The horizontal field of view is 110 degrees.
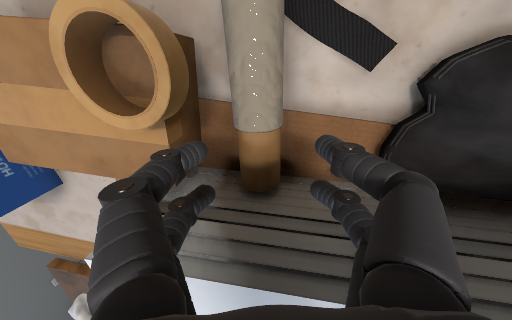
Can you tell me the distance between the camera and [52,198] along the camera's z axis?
0.380 m

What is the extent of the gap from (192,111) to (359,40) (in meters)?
0.194

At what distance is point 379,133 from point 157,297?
0.843 feet

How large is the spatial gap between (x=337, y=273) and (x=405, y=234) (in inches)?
4.40

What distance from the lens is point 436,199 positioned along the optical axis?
61mm

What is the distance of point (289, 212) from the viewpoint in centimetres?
20.2

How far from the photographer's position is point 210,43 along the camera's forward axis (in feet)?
0.673

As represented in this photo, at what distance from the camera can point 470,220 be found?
0.653 ft

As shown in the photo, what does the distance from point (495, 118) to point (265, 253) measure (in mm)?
233

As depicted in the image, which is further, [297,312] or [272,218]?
[272,218]

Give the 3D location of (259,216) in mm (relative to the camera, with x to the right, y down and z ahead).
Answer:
(4, 62, 200)

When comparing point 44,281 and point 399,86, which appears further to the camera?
point 44,281

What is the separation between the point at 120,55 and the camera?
0.480ft

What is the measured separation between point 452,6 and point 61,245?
2.695 ft

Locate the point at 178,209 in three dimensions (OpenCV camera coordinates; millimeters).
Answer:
(-50, 32, 117)

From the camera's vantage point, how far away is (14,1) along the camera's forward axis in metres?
0.214

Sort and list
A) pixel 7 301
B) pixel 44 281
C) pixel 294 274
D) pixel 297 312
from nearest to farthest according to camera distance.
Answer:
pixel 297 312
pixel 294 274
pixel 7 301
pixel 44 281

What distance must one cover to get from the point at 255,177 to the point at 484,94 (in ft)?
0.719

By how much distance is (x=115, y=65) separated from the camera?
15.1cm

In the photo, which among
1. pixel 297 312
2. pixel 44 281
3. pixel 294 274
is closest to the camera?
pixel 297 312

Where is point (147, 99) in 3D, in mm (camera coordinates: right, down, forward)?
(-96, -53, 160)

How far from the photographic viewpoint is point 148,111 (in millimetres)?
135
